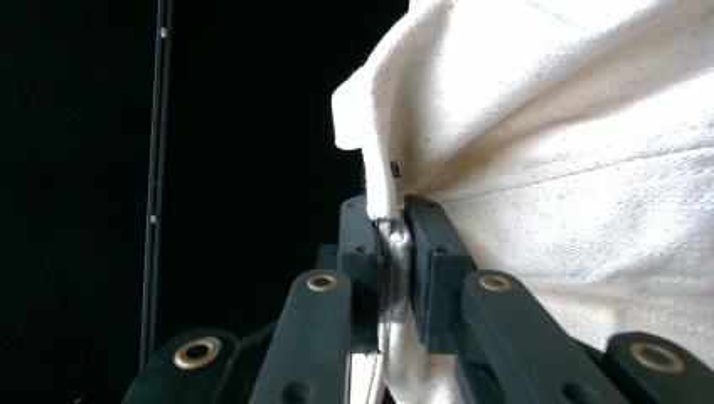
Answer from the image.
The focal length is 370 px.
Seen from the camera, point (184, 78) lies at a depth of 103 cm.
Seen from the camera, point (68, 298) lies at a depth of 99 cm.
Seen from the camera, point (137, 152) lies at a depth of 101 cm.
Seen from the camera, point (61, 116) lies at a depth of 94 cm.
Seen from the camera, point (243, 182) lies at a depth of 112 cm.
Seen from the camera, point (194, 177) lies at a depth of 107 cm.
